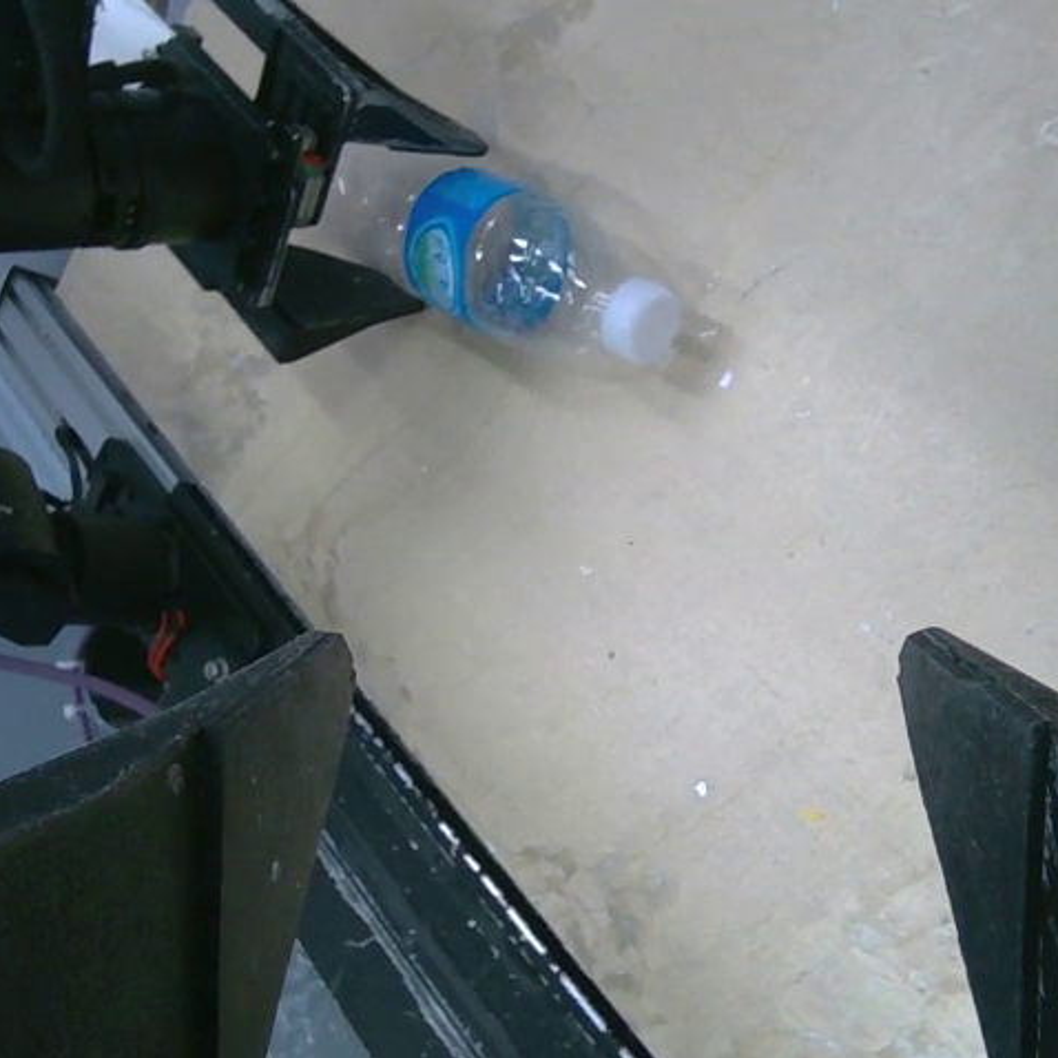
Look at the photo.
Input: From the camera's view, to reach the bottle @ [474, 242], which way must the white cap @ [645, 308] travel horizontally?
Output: left
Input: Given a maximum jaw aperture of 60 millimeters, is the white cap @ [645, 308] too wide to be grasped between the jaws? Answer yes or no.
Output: no
